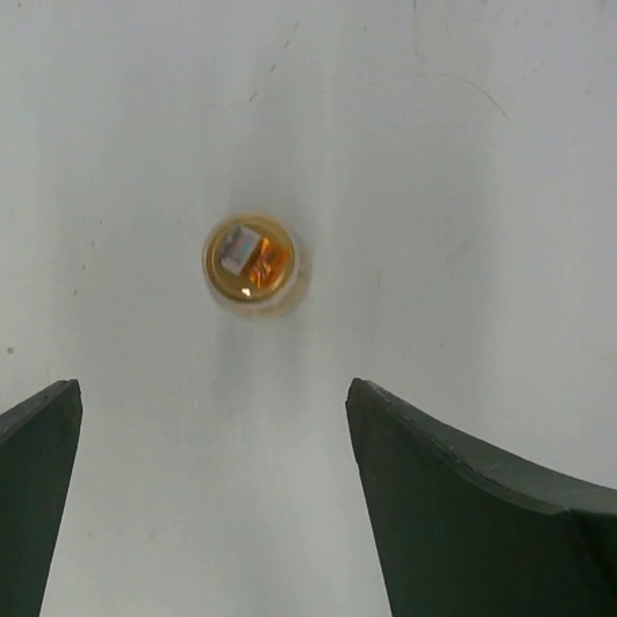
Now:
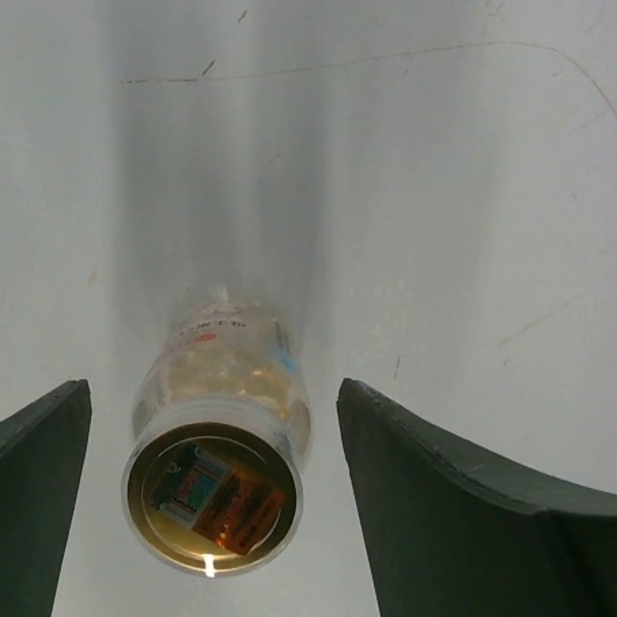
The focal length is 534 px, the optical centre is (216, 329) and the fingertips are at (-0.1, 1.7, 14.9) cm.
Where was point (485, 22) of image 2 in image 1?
[415, 64]
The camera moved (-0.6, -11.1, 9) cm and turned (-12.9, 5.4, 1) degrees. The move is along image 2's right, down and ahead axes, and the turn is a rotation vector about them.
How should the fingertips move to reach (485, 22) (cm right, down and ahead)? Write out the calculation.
Match in image 1: (415, 64)
Lens distortion: small
Corrected for the turn = (415, 64) rotated by (12.9, -5.4, -1) degrees = (379, -99)
Disparity in y = -99 - 22 = -121 px
Pixels from centre = -99 - 329 = -428 px
Depth = (focal length * move down - pixels from centre * move ahead) / disparity = (534 * (-11.1) - (-428) * 9) / (-121) = (-5927.4 - (-3852)) / (-121) = -2075.4 / (-121) = 17.2 cm
Right of the camera: about 8.8 cm
Down from the camera: about -10.1 cm
Offset = (right, down, depth) - fingertips = (8.8, -10.1, 17.2) - (-0.1, 1.7, 14.9) = (8.9, -11.8, 2.3) cm
Between the fingers? no
